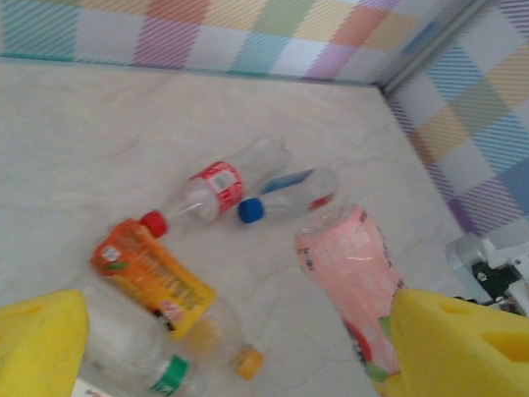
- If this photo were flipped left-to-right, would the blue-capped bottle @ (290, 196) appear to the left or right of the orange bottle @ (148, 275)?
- Left.
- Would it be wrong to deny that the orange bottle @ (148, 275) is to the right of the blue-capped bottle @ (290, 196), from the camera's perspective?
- No.
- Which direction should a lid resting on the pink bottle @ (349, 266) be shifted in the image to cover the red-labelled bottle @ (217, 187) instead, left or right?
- Left.
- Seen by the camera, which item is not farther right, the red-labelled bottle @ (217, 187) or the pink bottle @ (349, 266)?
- The red-labelled bottle.
